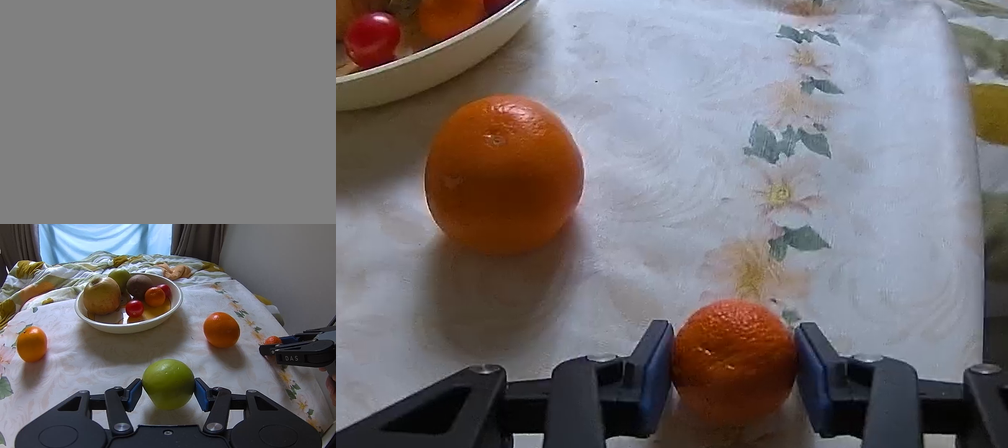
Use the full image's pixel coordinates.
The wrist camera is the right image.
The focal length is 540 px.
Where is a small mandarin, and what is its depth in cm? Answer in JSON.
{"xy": [734, 360], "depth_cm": 12.0}
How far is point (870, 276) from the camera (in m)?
0.187
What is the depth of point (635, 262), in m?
0.186
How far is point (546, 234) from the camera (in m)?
0.172
